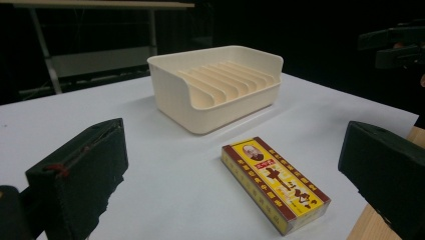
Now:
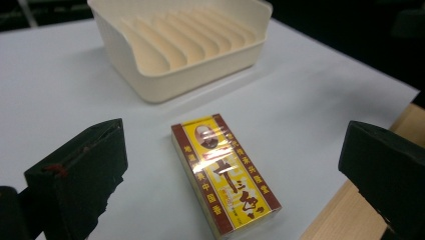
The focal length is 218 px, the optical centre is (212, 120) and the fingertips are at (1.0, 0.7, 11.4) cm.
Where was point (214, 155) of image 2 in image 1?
[263, 165]
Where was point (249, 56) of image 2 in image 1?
[269, 95]
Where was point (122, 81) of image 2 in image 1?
[168, 120]
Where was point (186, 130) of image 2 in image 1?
[235, 149]
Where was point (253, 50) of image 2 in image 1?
[272, 90]
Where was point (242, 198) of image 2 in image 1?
[296, 194]
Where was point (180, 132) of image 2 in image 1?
[231, 150]
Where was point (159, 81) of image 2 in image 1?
[207, 114]
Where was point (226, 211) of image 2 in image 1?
[286, 203]
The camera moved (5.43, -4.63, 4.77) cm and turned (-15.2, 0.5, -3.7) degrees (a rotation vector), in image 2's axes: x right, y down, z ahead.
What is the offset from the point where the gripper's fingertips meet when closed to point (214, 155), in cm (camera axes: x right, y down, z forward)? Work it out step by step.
Match in image 1: (263, 165)
Lens distortion: small
With the camera's turn undone = (263, 165) rotated by (15.2, -0.5, 3.7) degrees = (259, 110)
Disparity in x = 259 - 214 = 45 px
Pixels from centre = 259 - 212 = 47 px
Depth = (focal length * move right - pixels from centre * move ahead) / disparity = (218 * 5.43 - 47 * 4.77) / 45 = (1183.74 - 224.19) / 45 = 959.55 / 45 = 21.3 cm
Right of the camera = (x - centre x) * depth / focal length = (214 - 212) * 21.3 / 218 = 0.2 cm
Down from the camera = (y - centre y) * depth / focal length = (155 - 120) * 21.3 / 218 = 3.4 cm
From the fingertips = (right, down, depth) - fingertips = (0.2, 3.4, 21.3) - (1.0, 0.7, 11.4) = (-0.8, 2.7, 9.9) cm
Between the fingers? no
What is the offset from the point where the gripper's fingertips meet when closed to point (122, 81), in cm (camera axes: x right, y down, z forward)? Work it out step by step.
Match in image 1: (168, 120)
Lens distortion: small
With the camera's turn undone = (168, 120) rotated by (15.2, -0.5, 3.7) degrees = (166, 58)
Disparity in x = 166 - 122 = 44 px
Pixels from centre = 166 - 212 = -46 px
Depth = (focal length * move right - pixels from centre * move ahead) / disparity = (218 * 5.43 - (-46) * 4.77) / 44 = (1183.74 - (-219.42)) / 44 = 1403.16 / 44 = 31.9 cm
Right of the camera = (x - centre x) * depth / focal length = (122 - 212) * 31.9 / 218 = -13.2 cm
Down from the camera = (y - centre y) * depth / focal length = (81 - 120) * 31.9 / 218 = -5.7 cm
From the fingertips = (right, down, depth) - fingertips = (-13.2, -5.7, 31.9) - (1.0, 0.7, 11.4) = (-14.2, -6.4, 20.5) cm
Between the fingers? no
